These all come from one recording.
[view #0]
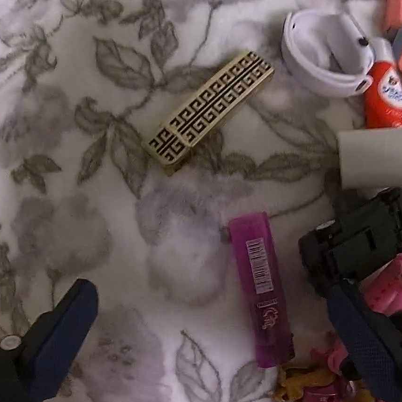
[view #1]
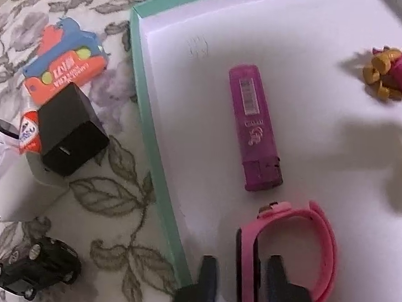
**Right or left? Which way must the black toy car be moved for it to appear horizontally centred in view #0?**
left

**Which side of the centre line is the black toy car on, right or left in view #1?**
left

